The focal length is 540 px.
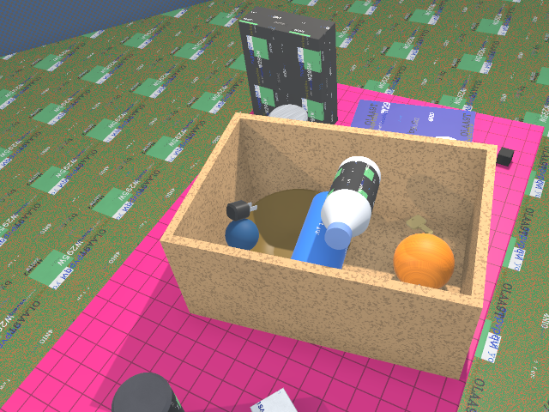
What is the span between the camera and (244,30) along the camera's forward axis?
0.944 meters

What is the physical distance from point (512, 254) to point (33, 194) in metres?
1.970

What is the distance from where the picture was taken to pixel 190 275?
27.82 inches

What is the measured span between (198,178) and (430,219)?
0.370m

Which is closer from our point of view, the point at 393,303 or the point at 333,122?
the point at 393,303

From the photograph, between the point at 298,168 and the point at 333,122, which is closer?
the point at 298,168

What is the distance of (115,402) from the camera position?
0.579m

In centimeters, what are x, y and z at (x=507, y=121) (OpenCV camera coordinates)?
(43.5, -15.8, 99.9)

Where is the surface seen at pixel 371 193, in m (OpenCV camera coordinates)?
(0.120, -0.015, 0.666)

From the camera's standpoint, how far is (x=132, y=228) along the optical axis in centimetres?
216.3

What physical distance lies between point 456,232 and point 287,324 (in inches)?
12.33

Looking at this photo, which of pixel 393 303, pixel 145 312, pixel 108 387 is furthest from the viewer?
pixel 145 312

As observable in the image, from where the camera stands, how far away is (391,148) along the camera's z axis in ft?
2.500

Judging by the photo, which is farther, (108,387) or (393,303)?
(108,387)

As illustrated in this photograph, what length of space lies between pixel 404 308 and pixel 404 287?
33mm

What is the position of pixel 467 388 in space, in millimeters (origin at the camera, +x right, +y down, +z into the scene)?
(572, 539, 1583)

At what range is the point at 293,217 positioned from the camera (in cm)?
87.0

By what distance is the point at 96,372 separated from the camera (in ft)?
2.428

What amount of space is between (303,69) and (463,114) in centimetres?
32.4

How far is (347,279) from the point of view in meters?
0.597

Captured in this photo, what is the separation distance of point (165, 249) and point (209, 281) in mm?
74

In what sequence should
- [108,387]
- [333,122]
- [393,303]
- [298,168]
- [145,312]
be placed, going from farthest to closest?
[333,122]
[298,168]
[145,312]
[108,387]
[393,303]

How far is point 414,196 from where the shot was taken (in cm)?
81.7
